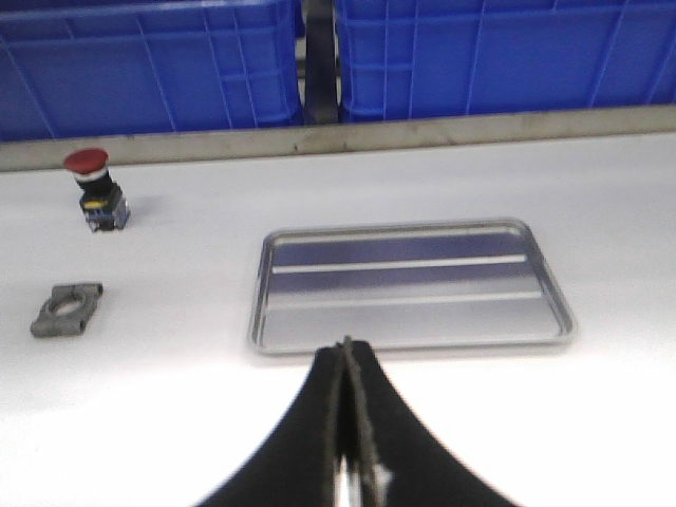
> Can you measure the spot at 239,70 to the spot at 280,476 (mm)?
505 mm
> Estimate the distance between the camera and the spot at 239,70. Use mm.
521 mm
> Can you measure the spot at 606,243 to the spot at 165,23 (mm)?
438 mm
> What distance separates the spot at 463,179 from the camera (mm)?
525 mm
